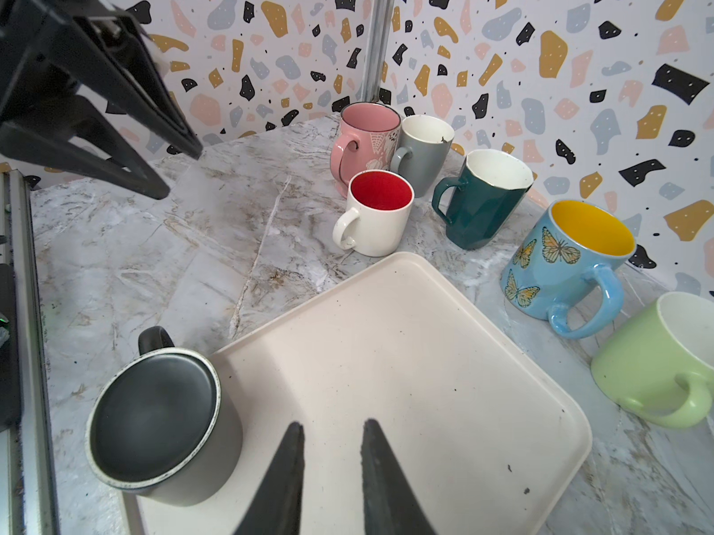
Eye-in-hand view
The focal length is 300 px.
Question: If I exchange the positions of the pink mug at [362, 151] and the outward handle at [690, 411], which way does the pink mug at [362, 151] travel in this photo, right or left?
Answer: Right.

Question: If detections are sorted by top-left-origin y in descending order, which comes first, the outward handle or the pink mug at [362, 151]?
Answer: The outward handle.

Question: Suppose both were swapped for identical balls at the same spots. Which ball would appear larger, the outward handle or the pink mug at [362, 151]?
Answer: The outward handle.

Question: In a horizontally flipped copy of this photo, which side would the outward handle be on compared with the pink mug at [362, 151], right or left?
Answer: Left.

Question: Suppose you skip the pink mug at [362, 151] except when it is nearer the camera than the outward handle. Do you skip the pink mug at [362, 151]?
Answer: Yes.

